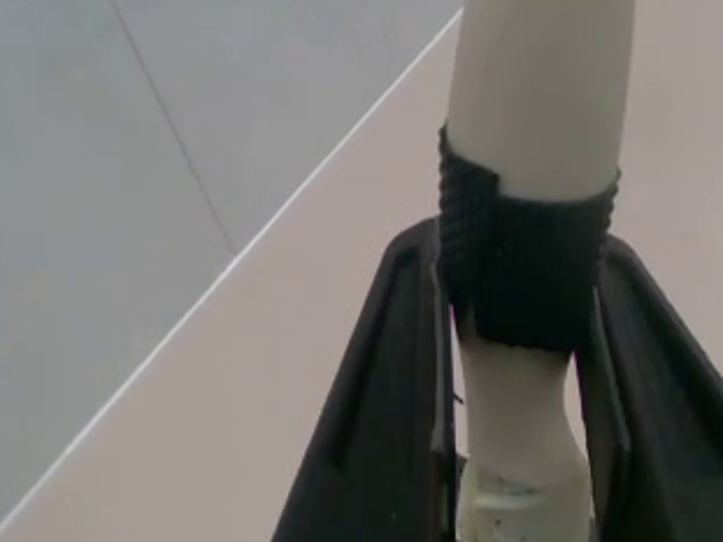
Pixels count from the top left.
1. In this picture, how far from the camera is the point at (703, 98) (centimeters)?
66
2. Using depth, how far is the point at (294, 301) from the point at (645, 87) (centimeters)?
40
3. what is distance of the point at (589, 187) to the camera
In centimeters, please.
8
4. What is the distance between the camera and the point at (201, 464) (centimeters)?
46
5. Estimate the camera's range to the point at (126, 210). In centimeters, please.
53
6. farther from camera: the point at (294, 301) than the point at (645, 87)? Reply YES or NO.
NO
